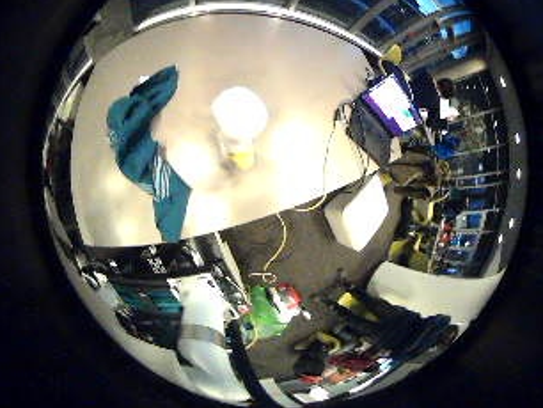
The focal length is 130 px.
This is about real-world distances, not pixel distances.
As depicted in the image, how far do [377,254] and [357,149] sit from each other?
79.75 inches

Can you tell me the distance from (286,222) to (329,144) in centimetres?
86.3

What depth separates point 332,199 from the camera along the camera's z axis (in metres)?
1.29

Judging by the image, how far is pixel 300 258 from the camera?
1280 mm

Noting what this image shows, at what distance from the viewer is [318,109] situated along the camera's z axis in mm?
408

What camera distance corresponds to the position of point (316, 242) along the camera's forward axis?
51.57 inches

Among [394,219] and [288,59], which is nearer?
[288,59]

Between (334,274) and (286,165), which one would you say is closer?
(286,165)

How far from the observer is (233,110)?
0.356 ft

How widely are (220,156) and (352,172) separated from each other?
490mm

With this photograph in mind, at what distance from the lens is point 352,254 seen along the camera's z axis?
1.49m

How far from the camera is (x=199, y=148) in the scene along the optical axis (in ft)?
1.07

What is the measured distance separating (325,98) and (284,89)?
19.0cm

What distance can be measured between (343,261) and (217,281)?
5.109 ft

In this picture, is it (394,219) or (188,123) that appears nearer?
(188,123)

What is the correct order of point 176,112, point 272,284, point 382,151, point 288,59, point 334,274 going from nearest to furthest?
point 176,112 → point 288,59 → point 382,151 → point 272,284 → point 334,274

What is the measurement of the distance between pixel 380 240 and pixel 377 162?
5.876 ft

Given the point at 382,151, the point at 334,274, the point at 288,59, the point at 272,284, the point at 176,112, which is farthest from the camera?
the point at 334,274

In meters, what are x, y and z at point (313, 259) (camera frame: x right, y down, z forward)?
(0.404, 0.583, 1.322)

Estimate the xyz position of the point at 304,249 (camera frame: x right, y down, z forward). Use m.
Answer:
(0.303, 0.444, 1.279)

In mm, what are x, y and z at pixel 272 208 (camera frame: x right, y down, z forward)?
(2, 14, 405)

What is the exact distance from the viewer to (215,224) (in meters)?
0.37

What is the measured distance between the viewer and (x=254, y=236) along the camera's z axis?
3.721ft
